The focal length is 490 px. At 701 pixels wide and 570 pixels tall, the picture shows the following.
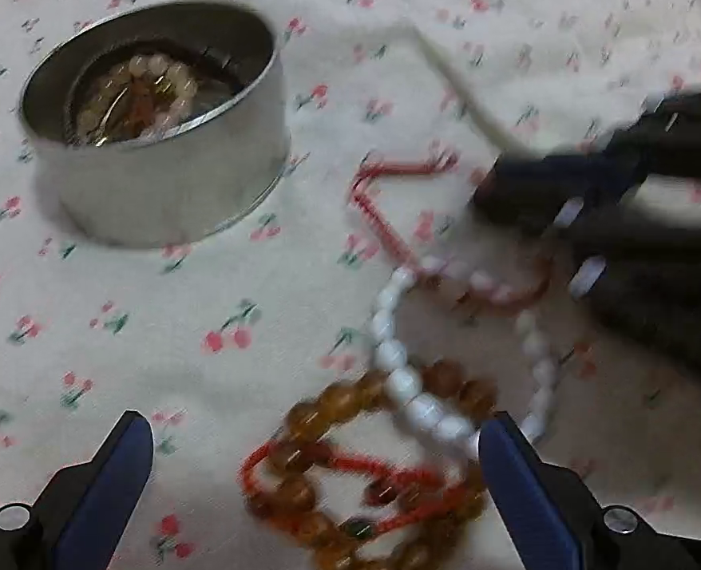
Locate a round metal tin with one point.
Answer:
(156, 120)

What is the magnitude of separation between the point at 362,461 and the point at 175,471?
5.5 centimetres

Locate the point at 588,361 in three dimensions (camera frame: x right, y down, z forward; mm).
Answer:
(82, 26, 154)

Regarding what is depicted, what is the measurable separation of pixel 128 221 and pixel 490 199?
5.03 inches

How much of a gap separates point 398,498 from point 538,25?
0.24m

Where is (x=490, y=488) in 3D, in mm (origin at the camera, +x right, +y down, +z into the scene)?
(33, 47, 104)

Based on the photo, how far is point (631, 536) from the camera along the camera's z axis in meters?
0.07

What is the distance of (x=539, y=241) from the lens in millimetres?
174

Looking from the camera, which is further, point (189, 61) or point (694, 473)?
point (189, 61)

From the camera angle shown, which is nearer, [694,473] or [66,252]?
[694,473]

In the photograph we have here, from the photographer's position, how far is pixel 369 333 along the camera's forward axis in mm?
154

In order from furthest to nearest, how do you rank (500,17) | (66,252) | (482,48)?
1. (500,17)
2. (482,48)
3. (66,252)

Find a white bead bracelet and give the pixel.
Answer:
(400, 364)

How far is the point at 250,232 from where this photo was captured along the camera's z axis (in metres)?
0.17

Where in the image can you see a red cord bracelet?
(380, 216)

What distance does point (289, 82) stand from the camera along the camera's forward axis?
0.21 metres

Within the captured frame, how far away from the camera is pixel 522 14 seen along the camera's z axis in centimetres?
22.7

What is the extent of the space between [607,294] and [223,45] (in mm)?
168

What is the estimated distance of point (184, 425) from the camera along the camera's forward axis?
0.14 meters

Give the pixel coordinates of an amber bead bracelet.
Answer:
(356, 488)

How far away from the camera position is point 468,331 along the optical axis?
0.523 feet
